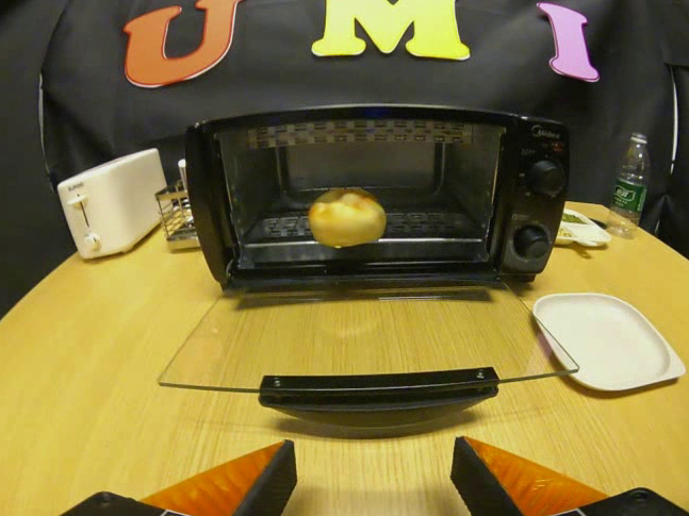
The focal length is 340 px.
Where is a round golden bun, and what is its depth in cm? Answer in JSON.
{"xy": [345, 218], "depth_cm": 27.0}
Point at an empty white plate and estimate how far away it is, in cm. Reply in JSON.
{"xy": [605, 342], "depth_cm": 25.3}
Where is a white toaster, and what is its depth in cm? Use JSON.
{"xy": [114, 200], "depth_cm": 34.9}
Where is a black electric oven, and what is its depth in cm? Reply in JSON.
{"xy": [542, 142], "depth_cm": 22.4}
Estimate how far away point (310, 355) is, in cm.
25.1
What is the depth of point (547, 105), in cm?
56.4
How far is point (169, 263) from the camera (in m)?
0.378
